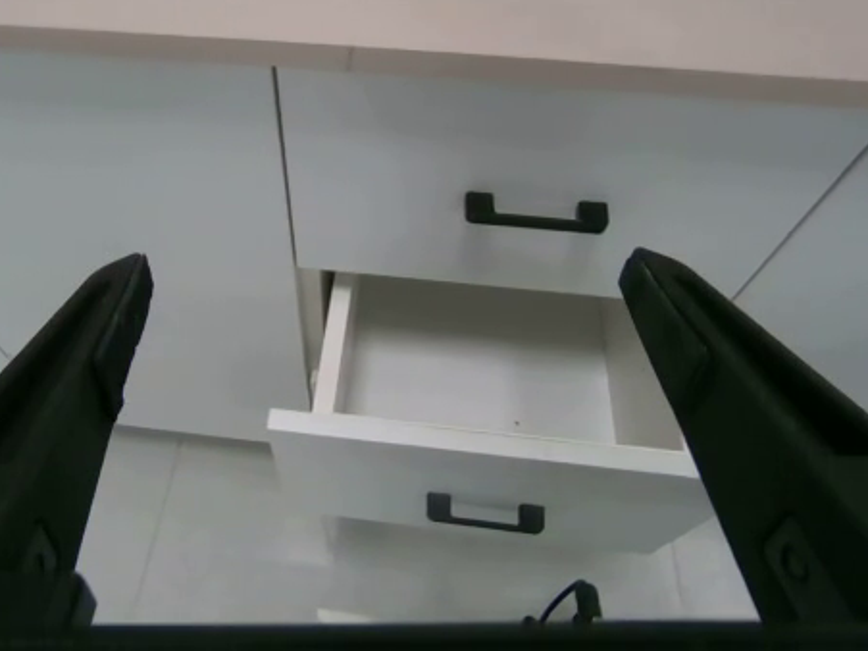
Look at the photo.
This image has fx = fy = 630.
At full length, the drawer @ (709, 170) measures close to 34.5 centimeters.
